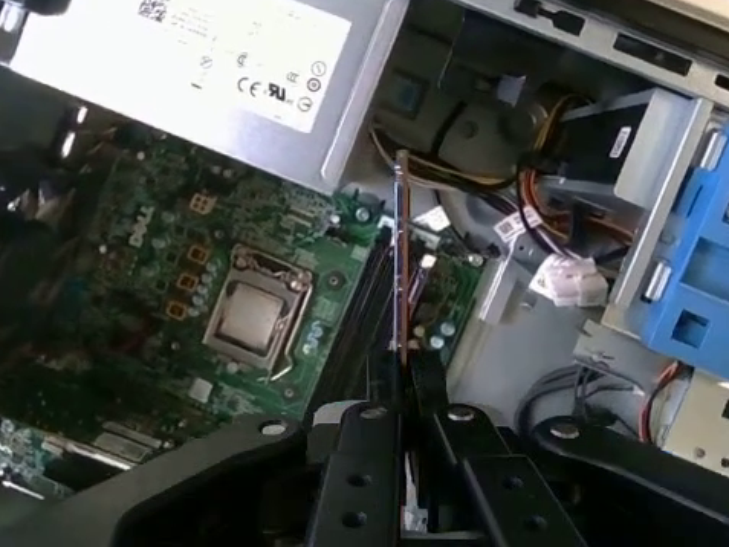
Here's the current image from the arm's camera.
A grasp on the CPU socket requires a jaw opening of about 5 centimetres.
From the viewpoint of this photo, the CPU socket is 36 centimetres away.
